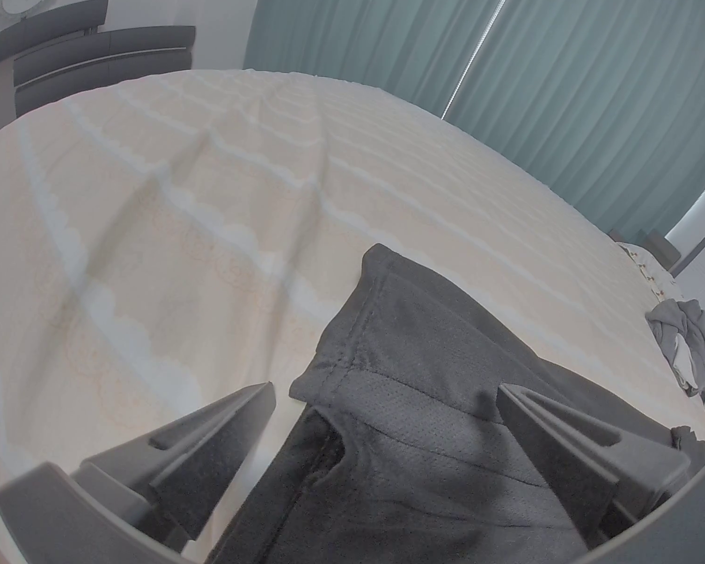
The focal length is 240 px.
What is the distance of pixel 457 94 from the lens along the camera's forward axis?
104.6 centimetres

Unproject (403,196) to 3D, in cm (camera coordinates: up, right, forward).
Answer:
(8.5, 5.0, 22.8)

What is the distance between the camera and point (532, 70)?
2.539 ft

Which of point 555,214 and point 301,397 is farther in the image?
point 555,214

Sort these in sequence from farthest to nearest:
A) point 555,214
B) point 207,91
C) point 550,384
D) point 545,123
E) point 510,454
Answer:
point 545,123 → point 555,214 → point 207,91 → point 550,384 → point 510,454

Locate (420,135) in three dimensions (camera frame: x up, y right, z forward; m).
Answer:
(0.318, 0.141, 0.459)

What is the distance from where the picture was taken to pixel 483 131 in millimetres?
1102

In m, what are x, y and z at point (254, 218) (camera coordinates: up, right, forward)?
(0.039, -0.062, 0.145)

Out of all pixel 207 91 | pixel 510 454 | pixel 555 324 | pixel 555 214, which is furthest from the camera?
pixel 555 214

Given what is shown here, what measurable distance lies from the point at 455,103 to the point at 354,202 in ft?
4.619

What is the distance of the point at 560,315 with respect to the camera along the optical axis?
0.185 m

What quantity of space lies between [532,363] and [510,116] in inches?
58.61

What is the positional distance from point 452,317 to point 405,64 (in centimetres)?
158.1

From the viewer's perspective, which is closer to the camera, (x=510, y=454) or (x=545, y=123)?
(x=510, y=454)

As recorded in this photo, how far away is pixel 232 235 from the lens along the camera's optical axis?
0.430 feet

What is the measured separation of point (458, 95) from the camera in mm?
1048

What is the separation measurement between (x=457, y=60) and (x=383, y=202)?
56.29 inches

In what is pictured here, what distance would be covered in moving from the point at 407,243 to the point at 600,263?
0.584 metres

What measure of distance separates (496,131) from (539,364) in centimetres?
147.7

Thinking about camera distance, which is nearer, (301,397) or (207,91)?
(301,397)

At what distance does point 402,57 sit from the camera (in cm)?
103.9

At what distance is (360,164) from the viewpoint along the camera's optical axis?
0.804 ft

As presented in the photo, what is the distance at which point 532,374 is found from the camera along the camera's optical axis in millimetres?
108
